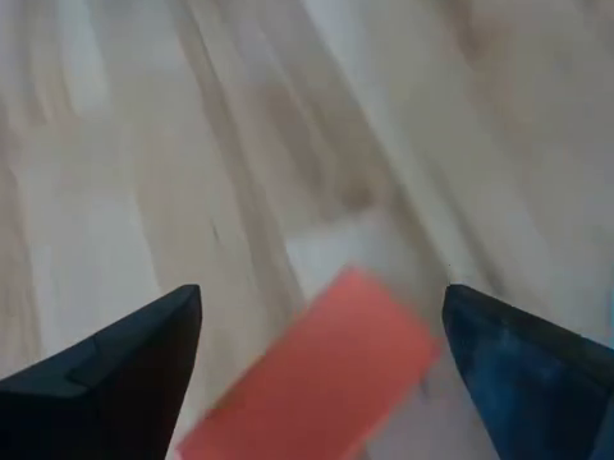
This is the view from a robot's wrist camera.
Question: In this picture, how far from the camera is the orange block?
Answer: 10.1 cm

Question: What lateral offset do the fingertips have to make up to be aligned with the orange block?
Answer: left 0.7 cm

